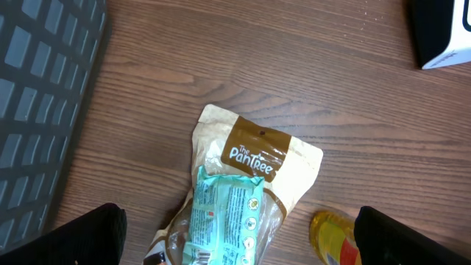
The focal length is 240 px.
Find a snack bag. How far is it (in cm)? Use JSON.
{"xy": [241, 148], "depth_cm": 27.1}
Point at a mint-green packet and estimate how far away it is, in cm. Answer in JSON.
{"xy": [221, 243], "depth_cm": 24.6}
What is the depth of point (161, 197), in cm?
29.6
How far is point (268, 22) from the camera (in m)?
0.321
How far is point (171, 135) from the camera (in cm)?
30.2
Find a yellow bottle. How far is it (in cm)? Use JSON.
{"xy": [331, 231], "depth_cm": 26.1}
